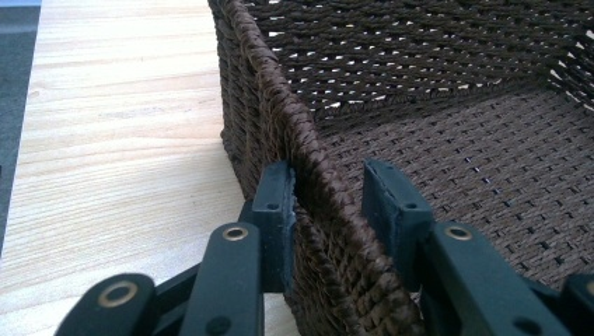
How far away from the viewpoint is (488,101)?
288 mm

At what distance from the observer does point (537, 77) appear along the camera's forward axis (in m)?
0.312

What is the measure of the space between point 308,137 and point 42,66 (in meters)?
0.293

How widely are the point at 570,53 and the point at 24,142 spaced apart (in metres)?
0.482

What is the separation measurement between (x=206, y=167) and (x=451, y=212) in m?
0.178

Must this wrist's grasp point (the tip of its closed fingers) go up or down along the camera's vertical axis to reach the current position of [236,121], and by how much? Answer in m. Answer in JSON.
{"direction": "up", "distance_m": 0.037}

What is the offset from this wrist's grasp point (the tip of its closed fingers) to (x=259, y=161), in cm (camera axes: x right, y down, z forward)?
(-3.0, -1.1, 4.9)

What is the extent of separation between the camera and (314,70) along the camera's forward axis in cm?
21.6

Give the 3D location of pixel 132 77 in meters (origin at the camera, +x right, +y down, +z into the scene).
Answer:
(-0.147, -0.081, 0.269)

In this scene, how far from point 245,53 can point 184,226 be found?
122 millimetres

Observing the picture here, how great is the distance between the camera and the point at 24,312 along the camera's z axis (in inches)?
6.20

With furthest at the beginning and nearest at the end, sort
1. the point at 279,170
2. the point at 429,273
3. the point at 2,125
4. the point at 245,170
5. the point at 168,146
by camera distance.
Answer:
1. the point at 2,125
2. the point at 168,146
3. the point at 245,170
4. the point at 279,170
5. the point at 429,273

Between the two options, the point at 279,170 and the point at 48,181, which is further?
the point at 48,181

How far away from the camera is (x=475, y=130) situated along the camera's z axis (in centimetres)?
26.3

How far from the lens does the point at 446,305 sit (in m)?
0.064

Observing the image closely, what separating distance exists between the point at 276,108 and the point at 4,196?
1050 millimetres

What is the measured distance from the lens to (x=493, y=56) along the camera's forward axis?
0.273 meters

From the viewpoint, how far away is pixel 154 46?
299 mm

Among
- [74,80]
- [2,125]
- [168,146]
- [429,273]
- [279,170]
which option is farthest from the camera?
[2,125]

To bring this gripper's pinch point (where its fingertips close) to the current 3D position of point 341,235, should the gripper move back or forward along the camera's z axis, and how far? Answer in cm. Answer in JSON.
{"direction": "back", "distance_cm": 3.4}

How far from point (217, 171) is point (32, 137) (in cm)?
13.6

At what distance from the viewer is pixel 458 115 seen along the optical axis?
0.271 meters

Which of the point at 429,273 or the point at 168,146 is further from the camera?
the point at 168,146

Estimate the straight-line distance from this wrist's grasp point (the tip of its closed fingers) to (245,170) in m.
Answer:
0.093

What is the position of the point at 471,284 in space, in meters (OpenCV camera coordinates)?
(0.032, 0.021, 0.055)

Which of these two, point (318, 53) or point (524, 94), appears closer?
point (318, 53)

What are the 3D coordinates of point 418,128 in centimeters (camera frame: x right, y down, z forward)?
(10.2, -3.4, 25.5)
